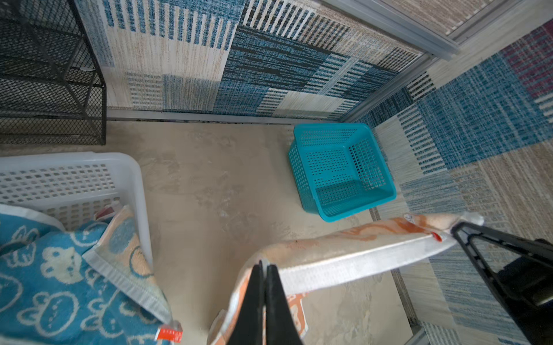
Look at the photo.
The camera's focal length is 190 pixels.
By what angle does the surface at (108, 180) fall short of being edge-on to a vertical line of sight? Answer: 14 deg
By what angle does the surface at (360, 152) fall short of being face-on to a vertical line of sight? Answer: 83 deg
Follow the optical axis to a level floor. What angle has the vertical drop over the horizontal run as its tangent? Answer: 55 deg
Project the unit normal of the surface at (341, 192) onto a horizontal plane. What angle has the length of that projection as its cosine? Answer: 87 deg
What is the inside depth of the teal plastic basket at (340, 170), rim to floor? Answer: 0.101 meters
